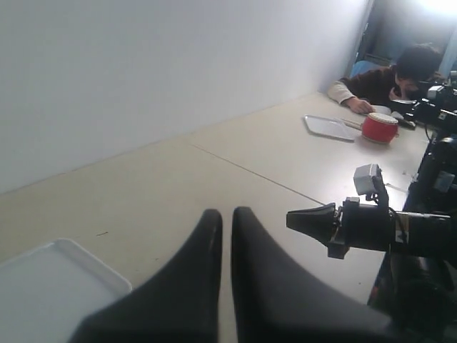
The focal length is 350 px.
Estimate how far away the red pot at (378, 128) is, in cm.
142.4
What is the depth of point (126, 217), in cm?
74.3
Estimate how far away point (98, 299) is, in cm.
55.0
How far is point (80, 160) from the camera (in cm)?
85.0
